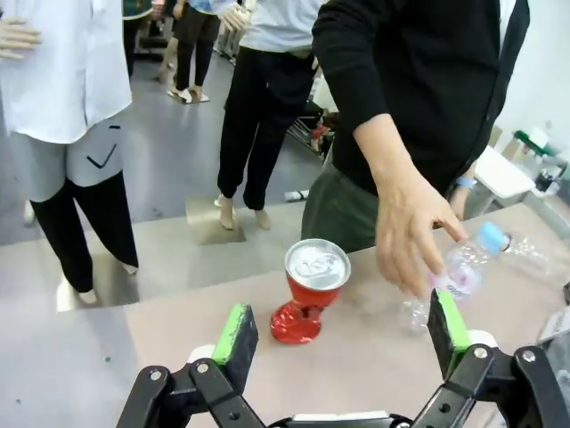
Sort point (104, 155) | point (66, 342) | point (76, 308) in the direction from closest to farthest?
point (104, 155), point (66, 342), point (76, 308)

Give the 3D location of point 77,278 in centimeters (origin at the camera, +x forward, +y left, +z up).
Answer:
(103.5, 79.3, -22.5)

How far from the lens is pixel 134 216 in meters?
1.572

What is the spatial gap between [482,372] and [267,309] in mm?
293

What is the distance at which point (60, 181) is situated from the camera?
29.64 inches

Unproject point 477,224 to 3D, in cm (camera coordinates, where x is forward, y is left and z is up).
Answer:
(66.6, -44.9, -1.2)

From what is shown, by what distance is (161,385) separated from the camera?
84mm

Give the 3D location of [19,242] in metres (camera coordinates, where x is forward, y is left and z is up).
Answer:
(1.186, 1.300, -0.115)

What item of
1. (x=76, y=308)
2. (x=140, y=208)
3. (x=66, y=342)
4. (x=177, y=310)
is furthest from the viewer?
(x=140, y=208)

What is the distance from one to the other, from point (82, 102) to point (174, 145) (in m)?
1.630

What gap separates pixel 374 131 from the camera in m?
0.378

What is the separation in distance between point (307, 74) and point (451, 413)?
4.152ft

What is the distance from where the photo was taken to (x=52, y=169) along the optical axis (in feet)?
2.286

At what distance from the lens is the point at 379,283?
1.420 ft

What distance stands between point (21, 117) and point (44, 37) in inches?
7.73

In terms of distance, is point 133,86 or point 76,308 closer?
point 76,308

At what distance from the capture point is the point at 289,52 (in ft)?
3.473

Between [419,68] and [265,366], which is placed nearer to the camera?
[265,366]

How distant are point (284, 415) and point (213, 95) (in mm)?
3241

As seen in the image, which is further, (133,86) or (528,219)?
(133,86)

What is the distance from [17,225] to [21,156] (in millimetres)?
975

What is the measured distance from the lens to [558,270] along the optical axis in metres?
0.639

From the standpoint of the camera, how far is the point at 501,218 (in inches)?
29.17
